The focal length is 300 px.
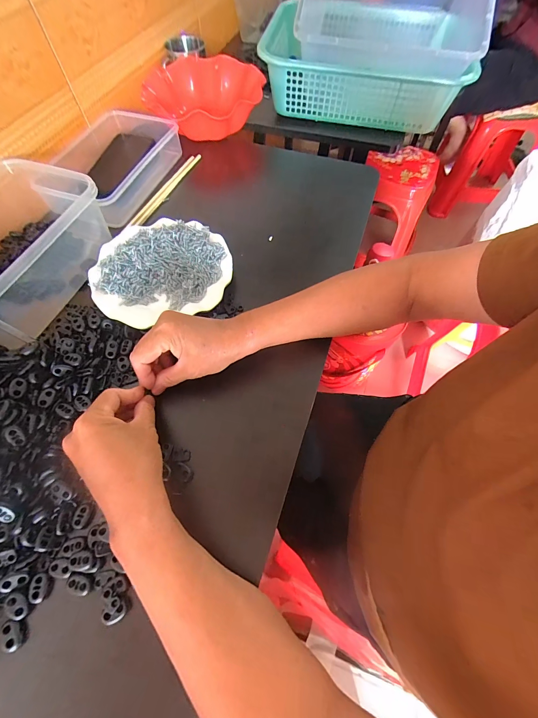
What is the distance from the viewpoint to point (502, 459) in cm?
21.0

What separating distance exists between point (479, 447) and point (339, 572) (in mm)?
307

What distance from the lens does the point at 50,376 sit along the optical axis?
1.076ft

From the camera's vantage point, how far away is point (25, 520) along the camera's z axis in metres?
0.27

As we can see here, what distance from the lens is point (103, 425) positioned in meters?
0.25

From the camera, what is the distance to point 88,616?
0.830ft

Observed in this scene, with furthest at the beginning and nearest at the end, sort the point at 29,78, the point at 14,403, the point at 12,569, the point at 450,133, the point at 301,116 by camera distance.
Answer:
the point at 450,133, the point at 301,116, the point at 29,78, the point at 14,403, the point at 12,569

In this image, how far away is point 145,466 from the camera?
250mm

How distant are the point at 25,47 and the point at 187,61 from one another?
0.33 m

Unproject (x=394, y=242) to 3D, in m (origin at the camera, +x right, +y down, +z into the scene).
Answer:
(0.529, -0.488, 1.261)

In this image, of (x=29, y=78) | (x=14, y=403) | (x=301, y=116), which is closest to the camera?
(x=14, y=403)

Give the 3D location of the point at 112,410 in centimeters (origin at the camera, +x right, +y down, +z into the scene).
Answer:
(-14.2, 4.7, 27.2)

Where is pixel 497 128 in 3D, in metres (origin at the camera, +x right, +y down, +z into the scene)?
(0.941, -0.950, 1.240)

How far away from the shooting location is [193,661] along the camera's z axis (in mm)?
199

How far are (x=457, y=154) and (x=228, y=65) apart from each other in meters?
1.46

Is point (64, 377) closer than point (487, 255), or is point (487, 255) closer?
point (487, 255)

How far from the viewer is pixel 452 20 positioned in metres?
0.58

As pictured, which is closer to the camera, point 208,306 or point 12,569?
point 12,569

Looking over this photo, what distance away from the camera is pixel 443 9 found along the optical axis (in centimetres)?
57.8

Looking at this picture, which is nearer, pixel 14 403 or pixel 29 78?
pixel 14 403

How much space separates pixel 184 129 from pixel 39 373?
0.52m

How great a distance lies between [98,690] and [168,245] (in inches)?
17.90

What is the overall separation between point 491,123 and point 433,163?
407 mm
